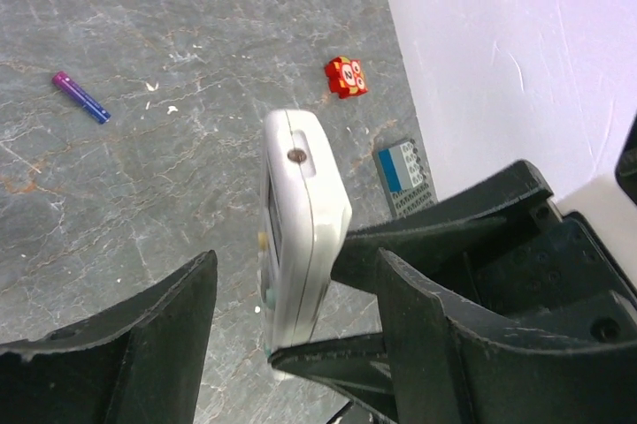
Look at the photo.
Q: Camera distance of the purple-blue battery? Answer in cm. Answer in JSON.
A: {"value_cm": 27.1}
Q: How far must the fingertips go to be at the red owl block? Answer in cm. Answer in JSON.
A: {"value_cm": 43.0}
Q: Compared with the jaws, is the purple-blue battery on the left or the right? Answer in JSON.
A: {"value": "left"}
